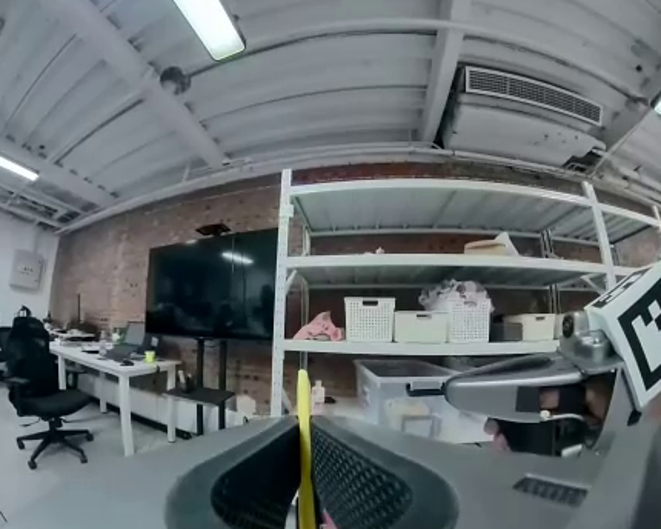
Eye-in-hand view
Given the point at <136, 182> and the point at <182, 134>, return the one closer to the camera.
the point at <182, 134>
At what distance from the camera does the point at <254, 125> appear in feet? Round it. Don't use digits.
seven feet
Which of the two, the point at <252, 176> or the point at <334, 102>, is further from the camera?
the point at <252, 176>
